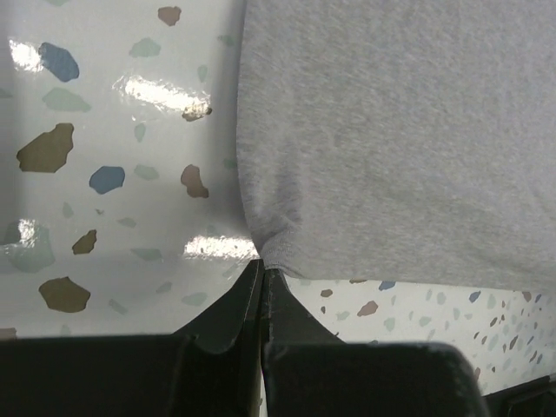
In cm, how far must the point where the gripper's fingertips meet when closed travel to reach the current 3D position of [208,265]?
5.3

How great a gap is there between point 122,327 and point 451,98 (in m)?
0.272

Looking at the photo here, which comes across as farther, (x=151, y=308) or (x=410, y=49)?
(x=410, y=49)

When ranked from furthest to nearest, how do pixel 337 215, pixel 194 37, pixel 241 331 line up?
1. pixel 337 215
2. pixel 194 37
3. pixel 241 331

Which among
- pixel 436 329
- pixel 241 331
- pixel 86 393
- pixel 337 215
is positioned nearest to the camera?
pixel 86 393

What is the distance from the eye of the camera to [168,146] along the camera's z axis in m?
0.167

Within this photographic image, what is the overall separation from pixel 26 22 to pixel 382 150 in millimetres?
198

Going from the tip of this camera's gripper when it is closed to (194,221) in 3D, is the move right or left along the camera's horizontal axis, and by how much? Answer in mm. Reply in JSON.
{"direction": "left", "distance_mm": 39}

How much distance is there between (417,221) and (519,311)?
25.4cm

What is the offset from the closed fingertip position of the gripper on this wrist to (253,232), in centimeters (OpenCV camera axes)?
(-0.9, -1.2, 4.4)

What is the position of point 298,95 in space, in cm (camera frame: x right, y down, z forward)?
(0.9, -6.7, 19.5)

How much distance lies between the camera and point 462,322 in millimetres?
338

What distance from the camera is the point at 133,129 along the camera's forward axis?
15.8cm

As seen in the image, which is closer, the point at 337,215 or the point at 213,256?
the point at 213,256

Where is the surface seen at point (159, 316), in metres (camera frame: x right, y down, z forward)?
(-0.066, 0.056, 0.180)

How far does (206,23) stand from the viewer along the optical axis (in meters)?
0.165

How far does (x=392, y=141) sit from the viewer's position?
23.4cm

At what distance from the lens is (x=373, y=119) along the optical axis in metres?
0.223

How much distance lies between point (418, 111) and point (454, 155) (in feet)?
0.181

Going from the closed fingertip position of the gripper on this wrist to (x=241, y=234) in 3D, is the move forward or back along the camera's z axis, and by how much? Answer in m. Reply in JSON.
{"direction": "forward", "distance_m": 0.048}

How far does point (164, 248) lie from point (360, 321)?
16.3 centimetres

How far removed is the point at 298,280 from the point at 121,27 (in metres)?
0.168

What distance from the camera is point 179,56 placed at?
0.531ft

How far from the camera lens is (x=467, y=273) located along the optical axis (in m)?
0.306

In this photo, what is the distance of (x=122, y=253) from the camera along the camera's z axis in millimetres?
165

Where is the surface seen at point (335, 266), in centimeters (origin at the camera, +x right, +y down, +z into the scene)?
(3.5, 3.7, 22.8)

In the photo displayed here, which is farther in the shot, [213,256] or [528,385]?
[528,385]
